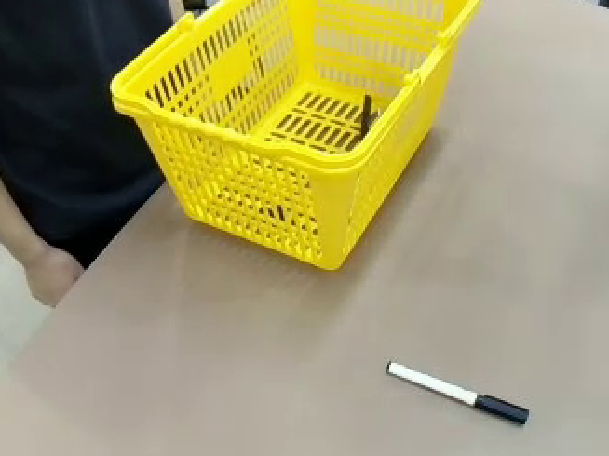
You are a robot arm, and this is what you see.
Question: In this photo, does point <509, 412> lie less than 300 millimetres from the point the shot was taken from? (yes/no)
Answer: no

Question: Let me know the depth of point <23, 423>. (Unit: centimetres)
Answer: approximately 59.1 centimetres

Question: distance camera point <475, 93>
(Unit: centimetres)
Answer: approximately 88.4 centimetres

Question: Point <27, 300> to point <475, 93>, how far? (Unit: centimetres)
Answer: approximately 145.9 centimetres

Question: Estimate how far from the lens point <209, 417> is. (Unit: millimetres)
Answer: approximately 586 millimetres

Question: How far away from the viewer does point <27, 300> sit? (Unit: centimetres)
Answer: approximately 184.0 centimetres

